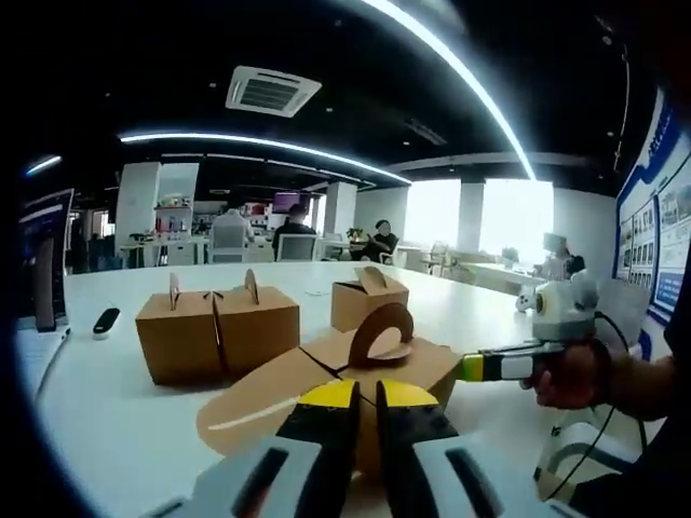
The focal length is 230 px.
Need to know the nearer one: the point at (x=238, y=254) or the point at (x=474, y=204).
The point at (x=238, y=254).

Need to know the nearer one: the point at (x=515, y=396) or the point at (x=420, y=370).
The point at (x=420, y=370).

Need to know the nearer one: the point at (x=547, y=183) or the point at (x=317, y=345).
The point at (x=317, y=345).

depth of the point at (x=255, y=246)
273 cm.

